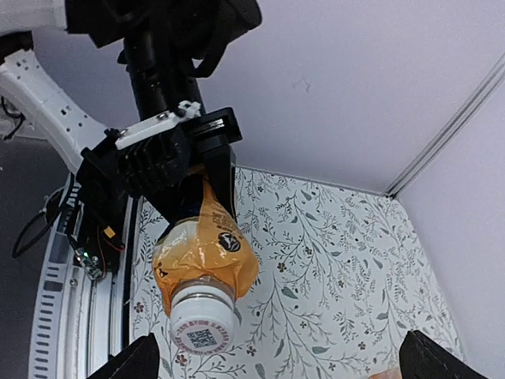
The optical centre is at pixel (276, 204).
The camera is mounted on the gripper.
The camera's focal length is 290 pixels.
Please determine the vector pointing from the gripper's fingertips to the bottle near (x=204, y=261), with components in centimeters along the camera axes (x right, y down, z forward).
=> (-3.5, -2.5, 4.2)
